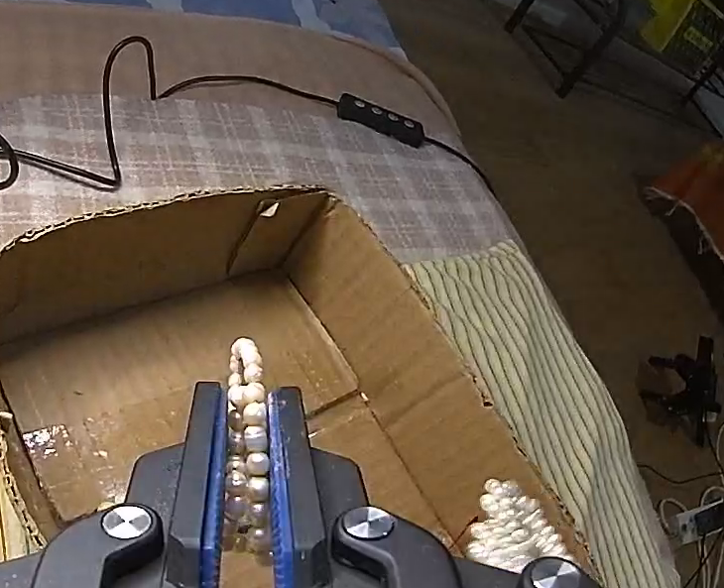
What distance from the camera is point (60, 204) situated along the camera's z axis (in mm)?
276

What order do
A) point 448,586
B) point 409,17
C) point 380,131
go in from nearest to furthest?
point 448,586
point 380,131
point 409,17

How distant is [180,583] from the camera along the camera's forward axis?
0.232 feet

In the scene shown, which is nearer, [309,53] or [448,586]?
[448,586]

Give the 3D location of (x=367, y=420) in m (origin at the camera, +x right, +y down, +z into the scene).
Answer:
(0.004, 0.061, 0.290)

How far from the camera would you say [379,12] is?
62.5 cm

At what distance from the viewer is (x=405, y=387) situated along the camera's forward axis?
279 mm

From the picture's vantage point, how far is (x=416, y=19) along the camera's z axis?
4.949 ft

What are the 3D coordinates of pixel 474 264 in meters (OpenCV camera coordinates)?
(0.074, -0.019, 0.395)

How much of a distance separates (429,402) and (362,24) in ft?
1.478

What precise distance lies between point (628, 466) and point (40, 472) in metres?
0.352

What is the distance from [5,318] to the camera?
20.5cm

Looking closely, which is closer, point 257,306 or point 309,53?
point 257,306

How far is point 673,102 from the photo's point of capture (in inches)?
96.28

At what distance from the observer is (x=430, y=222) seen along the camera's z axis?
412 millimetres

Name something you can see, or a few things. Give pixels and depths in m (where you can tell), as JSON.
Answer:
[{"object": "thin pearl strand", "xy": [248, 386]}, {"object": "open cardboard box", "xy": [140, 230], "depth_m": 0.224}]

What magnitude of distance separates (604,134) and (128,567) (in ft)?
6.118

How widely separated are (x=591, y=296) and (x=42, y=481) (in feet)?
3.643
